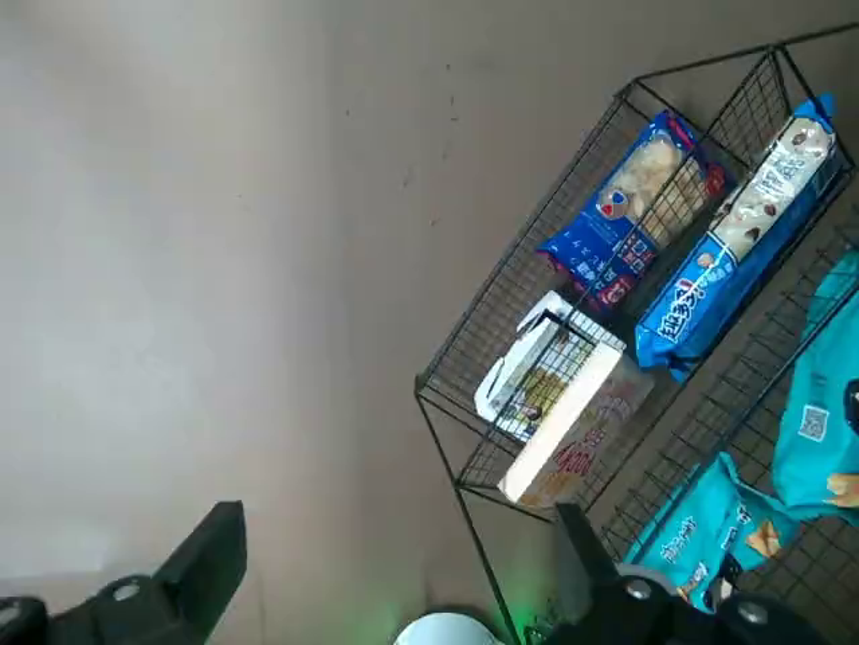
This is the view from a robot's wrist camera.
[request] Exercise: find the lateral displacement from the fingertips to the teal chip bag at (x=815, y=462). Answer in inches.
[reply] Just about 7 inches to the right.
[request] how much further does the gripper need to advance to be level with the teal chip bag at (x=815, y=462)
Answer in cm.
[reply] The teal chip bag at (x=815, y=462) is 8 centimeters ahead.
